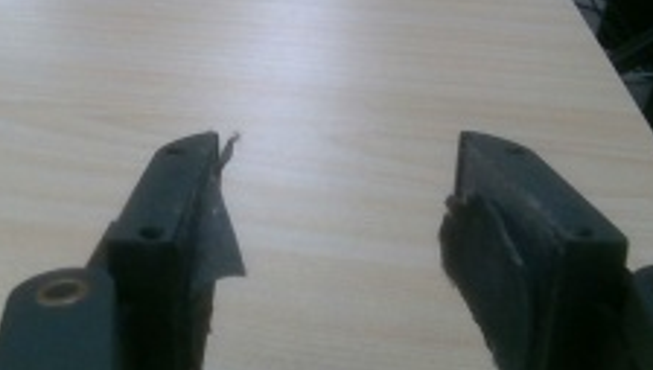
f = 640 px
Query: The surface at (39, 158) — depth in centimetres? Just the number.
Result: 23.0
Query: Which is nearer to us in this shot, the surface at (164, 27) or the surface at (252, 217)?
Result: surface at (252, 217)
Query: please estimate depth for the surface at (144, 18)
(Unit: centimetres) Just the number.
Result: 32.7
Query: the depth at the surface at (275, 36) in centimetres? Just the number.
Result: 32.0
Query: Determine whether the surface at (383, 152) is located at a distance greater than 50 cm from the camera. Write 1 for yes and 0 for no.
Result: 0
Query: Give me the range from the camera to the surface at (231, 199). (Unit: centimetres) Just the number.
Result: 22.1
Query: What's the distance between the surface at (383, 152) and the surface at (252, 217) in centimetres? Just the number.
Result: 6.3
